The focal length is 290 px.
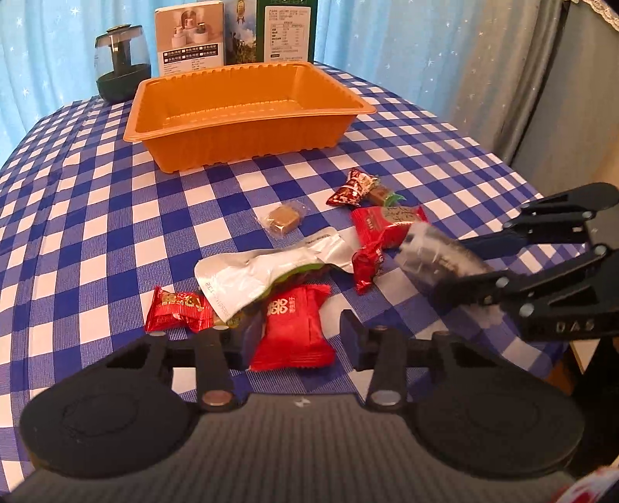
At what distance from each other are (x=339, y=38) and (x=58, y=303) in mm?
978

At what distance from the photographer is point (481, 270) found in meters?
0.162

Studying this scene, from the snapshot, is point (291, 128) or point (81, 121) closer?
point (291, 128)

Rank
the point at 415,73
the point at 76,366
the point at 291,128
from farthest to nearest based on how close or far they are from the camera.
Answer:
the point at 415,73, the point at 291,128, the point at 76,366

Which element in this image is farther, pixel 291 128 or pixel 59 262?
pixel 291 128

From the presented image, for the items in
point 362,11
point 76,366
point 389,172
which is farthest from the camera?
point 362,11

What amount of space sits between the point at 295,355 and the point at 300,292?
0.132ft

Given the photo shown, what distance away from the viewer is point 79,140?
0.345 metres

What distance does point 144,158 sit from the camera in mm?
311

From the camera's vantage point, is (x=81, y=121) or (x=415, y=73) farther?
(x=415, y=73)

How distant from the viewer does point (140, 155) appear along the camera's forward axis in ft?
1.037

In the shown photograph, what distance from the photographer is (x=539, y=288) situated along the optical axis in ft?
0.345

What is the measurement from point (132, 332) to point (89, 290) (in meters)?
0.061

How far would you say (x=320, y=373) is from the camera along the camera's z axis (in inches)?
6.50

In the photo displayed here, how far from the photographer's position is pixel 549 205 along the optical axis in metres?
0.147

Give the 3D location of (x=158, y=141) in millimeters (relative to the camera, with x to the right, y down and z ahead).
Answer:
(-139, -100, 242)

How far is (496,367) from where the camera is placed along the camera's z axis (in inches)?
2.47

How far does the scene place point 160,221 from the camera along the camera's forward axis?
244 mm

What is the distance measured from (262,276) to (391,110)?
0.436 metres

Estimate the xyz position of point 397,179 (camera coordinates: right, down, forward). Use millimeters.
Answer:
(110, -76, 316)

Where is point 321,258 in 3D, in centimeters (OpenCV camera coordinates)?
(1.3, 0.9, 20.2)

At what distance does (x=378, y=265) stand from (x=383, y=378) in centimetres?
13.9

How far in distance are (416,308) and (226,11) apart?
0.658 meters
